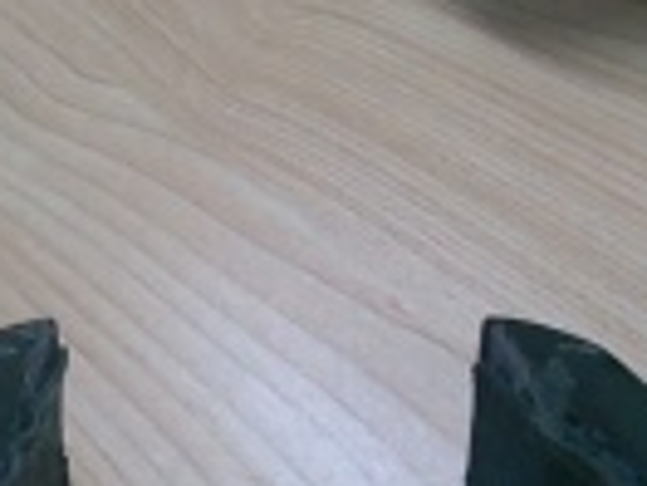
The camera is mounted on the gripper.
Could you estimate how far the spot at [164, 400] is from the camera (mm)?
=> 213
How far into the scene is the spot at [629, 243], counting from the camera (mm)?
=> 220
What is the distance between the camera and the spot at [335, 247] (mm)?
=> 231
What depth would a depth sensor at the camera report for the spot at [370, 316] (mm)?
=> 219
